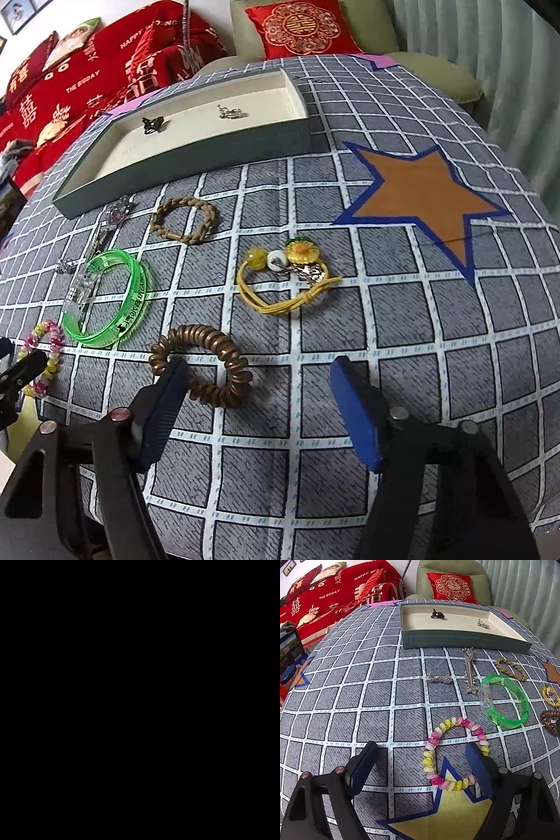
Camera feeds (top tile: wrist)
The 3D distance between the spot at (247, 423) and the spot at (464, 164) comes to 28 centimeters.
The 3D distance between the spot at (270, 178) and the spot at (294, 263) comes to 9 centimeters.
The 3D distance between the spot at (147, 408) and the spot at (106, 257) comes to 16 centimeters.
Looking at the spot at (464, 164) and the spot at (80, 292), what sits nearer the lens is the spot at (80, 292).
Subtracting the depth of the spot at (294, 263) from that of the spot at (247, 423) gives -3 centimeters.
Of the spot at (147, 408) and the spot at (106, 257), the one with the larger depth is the spot at (106, 257).
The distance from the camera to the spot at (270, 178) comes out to 20 centimeters.
